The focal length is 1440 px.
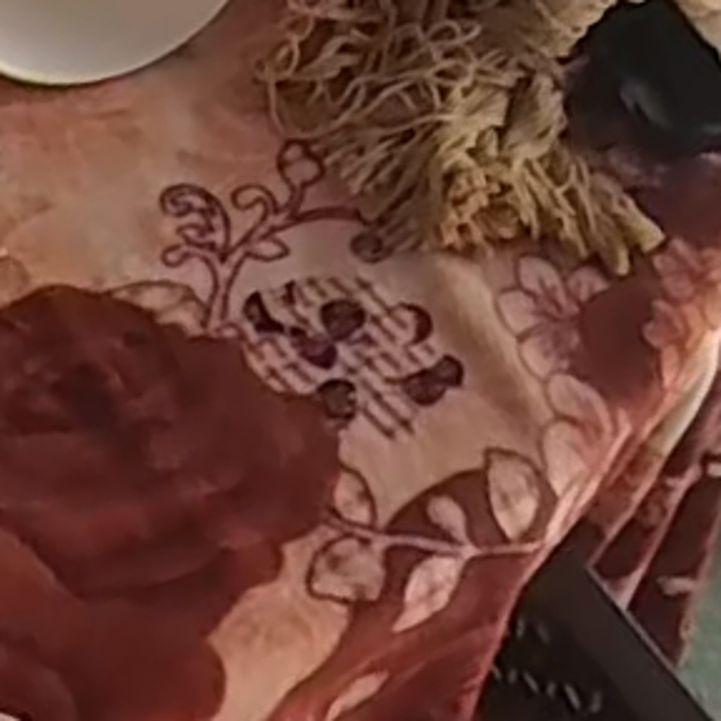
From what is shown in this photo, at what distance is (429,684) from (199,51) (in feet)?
0.965

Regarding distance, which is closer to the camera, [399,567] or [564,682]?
[399,567]

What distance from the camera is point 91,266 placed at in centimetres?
54.5

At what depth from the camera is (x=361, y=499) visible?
486 mm

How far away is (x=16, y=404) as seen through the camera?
0.495 metres

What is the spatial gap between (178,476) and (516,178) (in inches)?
7.77

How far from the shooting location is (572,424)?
519mm

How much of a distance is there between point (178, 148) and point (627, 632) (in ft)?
0.872

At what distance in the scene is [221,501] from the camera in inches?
18.67

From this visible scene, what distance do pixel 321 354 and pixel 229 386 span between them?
0.038 meters

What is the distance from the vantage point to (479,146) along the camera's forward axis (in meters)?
0.595

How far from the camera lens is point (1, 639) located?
1.424 ft

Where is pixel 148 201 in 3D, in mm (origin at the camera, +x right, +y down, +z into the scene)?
(-85, -64, 572)

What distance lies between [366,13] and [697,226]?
17.3 cm

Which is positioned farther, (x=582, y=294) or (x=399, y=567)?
(x=582, y=294)

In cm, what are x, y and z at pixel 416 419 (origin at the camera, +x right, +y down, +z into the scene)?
(2.0, 2.1, 51.5)

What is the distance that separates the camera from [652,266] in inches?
22.75

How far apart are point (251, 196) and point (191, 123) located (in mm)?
52

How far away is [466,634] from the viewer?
0.512m

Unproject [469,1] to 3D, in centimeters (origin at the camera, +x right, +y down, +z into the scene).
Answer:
(4.9, -16.1, 63.9)
